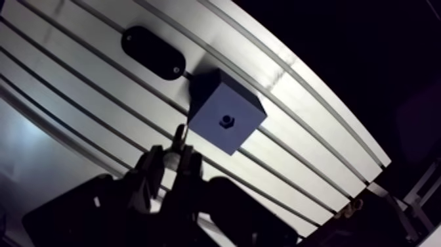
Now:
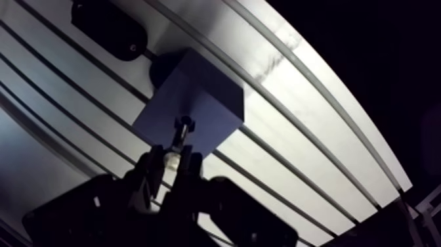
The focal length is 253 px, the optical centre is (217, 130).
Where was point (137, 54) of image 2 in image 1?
[178, 75]
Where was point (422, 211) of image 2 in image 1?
[411, 203]
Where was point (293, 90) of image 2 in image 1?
[292, 94]
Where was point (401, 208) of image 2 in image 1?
[389, 202]
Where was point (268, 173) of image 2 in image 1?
[278, 160]
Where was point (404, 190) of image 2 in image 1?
[385, 166]
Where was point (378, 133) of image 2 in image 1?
[357, 120]
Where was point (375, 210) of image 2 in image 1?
[364, 185]
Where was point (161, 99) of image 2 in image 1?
[210, 104]
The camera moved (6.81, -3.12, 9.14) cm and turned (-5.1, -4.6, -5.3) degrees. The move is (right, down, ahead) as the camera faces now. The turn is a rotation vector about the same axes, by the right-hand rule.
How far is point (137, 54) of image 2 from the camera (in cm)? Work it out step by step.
Match in image 1: (178, 75)
Lens distortion: too large to triangulate
Depth by eye ≈ 25.2 cm
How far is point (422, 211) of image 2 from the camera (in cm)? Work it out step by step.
Match in image 1: (411, 203)
Lens distortion: too large to triangulate
Depth by eye ≈ 176.5 cm
